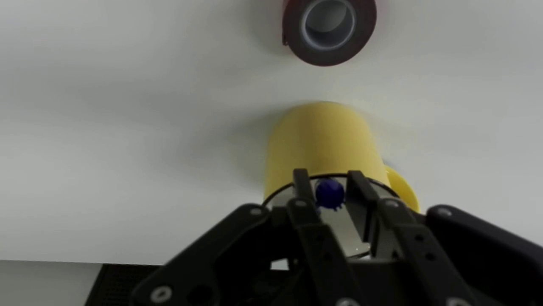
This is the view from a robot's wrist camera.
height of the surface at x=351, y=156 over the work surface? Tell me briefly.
Relative to the work surface, the height of the surface at x=351, y=156 is 6.6 cm.

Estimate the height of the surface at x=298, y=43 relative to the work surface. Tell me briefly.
The surface at x=298, y=43 is 2.4 cm above the work surface.

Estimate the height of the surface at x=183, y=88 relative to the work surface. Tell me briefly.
Measured up from the work surface, the surface at x=183, y=88 is at 0.0 cm.

